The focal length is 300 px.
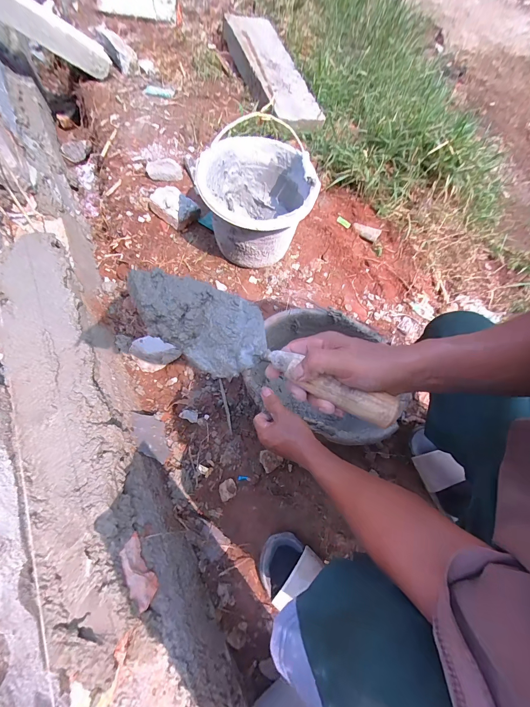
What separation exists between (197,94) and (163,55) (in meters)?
0.276

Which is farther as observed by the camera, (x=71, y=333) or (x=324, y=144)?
(x=324, y=144)

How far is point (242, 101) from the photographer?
1.120m

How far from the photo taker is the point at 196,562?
0.557m

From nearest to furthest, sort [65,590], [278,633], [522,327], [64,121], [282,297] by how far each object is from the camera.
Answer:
1. [278,633]
2. [522,327]
3. [65,590]
4. [282,297]
5. [64,121]

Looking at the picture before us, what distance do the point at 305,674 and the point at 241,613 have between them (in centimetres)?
38.9

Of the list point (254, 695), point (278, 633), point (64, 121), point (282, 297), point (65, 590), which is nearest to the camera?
point (278, 633)

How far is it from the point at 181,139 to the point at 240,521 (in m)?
1.122

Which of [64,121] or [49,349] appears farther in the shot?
[64,121]

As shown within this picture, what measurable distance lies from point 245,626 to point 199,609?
105 mm

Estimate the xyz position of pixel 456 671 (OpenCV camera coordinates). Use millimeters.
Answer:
(114, 189, 179)

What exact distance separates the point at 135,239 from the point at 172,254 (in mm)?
112

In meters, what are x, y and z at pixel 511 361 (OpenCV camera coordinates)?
(0.228, 0.007, 0.280)

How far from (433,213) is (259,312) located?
937 millimetres

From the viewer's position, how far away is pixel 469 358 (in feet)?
0.931

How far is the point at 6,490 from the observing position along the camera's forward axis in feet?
1.329

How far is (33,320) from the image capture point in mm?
544

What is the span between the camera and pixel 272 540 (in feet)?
1.801

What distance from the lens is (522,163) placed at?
124.6 cm

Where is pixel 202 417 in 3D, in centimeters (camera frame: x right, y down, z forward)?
(-13.4, 13.7, 64.8)

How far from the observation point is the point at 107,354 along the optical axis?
2.103 feet

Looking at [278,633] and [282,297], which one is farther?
[282,297]

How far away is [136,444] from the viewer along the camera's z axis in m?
0.563
